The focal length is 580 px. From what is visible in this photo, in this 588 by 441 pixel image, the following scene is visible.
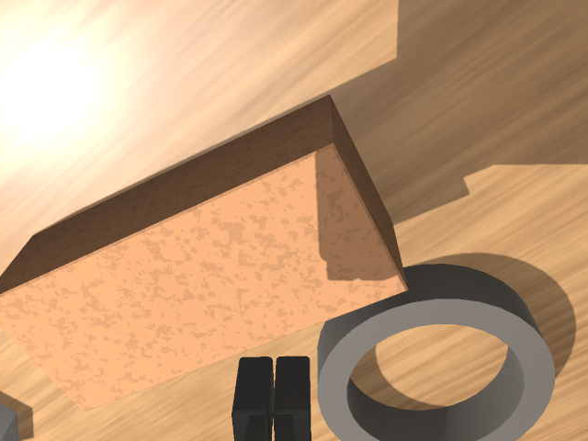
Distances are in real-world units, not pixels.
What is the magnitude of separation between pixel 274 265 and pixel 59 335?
83mm

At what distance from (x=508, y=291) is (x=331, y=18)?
0.134 meters

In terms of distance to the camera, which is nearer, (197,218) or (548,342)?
(197,218)

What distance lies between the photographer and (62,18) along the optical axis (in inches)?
7.83

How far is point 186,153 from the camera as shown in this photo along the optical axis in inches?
8.77

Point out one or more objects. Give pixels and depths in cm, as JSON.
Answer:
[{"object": "box", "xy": [203, 261], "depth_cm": 19.1}]

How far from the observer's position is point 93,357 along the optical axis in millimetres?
213

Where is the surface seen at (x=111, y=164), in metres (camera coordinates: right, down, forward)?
(-0.070, -0.021, 0.226)

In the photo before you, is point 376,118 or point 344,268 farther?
point 376,118

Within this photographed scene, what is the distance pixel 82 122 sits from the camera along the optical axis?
21.8 cm

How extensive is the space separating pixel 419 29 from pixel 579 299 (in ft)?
0.461

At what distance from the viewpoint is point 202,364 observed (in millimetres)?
214

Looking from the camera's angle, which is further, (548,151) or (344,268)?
(548,151)

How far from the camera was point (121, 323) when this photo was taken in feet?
0.672

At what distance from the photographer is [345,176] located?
174 millimetres

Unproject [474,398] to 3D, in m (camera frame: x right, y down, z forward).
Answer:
(0.088, 0.087, 0.281)

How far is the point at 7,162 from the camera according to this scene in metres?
0.227

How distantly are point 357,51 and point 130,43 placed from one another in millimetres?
79
